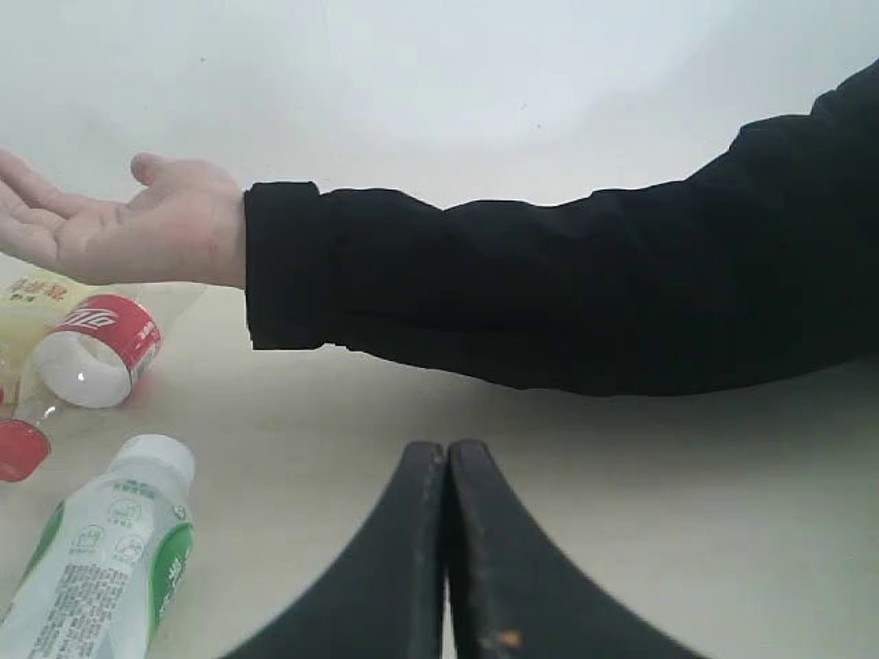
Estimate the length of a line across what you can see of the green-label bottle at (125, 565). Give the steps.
Physical span: about 5.9 cm
Endpoints: (46, 529), (176, 589)
Apparent span = sqrt((176 - 46)^2 + (589 - 529)^2) = 143 px
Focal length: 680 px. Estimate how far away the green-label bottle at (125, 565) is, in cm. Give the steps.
Distance = focal length * physical span / apparent span = 680 * 5.9 / 143 = 28.1 cm
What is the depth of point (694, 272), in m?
0.310
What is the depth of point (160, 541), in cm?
28.5
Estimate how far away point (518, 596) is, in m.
0.072
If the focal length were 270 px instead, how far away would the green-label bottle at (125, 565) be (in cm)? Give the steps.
Distance = focal length * physical span / apparent span = 270 * 5.9 / 143 = 11.1 cm
